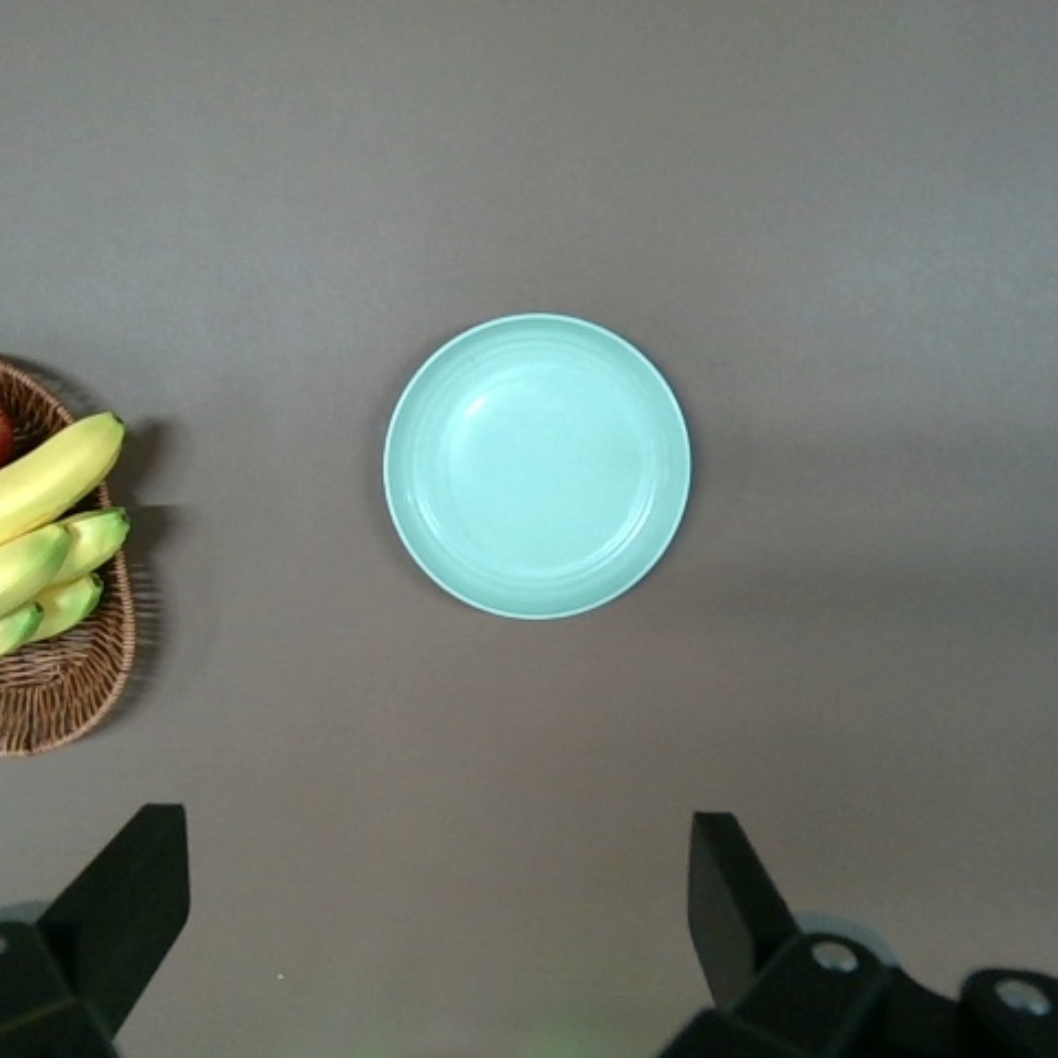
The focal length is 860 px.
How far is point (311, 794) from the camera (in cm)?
62.8
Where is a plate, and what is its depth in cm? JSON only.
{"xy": [538, 463], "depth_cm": 57.1}
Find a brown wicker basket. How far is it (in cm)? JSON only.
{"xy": [34, 699], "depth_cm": 60.8}
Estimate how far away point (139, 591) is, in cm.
60.2
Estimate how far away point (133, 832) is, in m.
0.137
